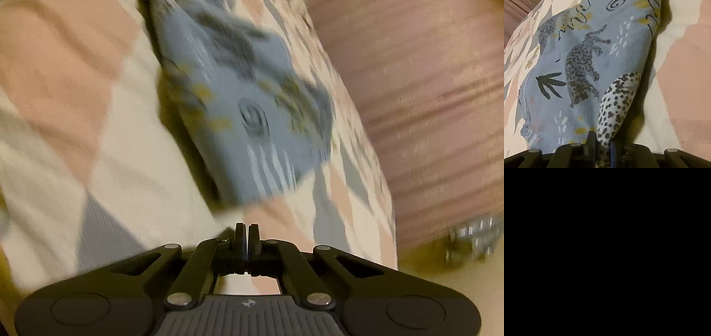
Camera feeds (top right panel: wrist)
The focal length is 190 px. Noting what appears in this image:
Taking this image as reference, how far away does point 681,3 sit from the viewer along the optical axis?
158 mm

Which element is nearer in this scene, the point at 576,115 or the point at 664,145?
the point at 664,145

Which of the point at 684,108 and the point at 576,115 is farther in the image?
the point at 576,115

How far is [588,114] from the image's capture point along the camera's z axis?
167mm

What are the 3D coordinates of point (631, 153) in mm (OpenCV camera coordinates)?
(13, 37, 96)

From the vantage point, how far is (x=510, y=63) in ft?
3.016

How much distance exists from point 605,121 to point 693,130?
2.32 inches

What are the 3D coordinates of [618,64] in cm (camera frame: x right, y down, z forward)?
(0.9, -1.6, 15.0)

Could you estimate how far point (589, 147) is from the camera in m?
0.106

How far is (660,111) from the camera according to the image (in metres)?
0.126

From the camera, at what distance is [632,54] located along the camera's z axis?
14.7 centimetres

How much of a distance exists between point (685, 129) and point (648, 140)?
27 millimetres

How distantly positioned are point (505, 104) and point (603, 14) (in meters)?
0.437

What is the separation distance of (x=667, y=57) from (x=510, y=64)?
920 mm

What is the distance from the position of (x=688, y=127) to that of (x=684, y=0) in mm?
118

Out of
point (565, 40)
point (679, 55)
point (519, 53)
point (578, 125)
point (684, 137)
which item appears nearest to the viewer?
point (684, 137)

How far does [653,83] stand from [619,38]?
0.177 ft

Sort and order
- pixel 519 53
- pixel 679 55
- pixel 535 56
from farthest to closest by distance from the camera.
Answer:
1. pixel 519 53
2. pixel 535 56
3. pixel 679 55

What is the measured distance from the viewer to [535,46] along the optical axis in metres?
0.534

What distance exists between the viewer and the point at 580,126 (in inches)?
6.62

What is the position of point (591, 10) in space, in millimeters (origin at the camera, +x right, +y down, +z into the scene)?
(-21, -98, 240)

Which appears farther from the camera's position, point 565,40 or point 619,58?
point 565,40

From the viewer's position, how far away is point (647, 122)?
129mm
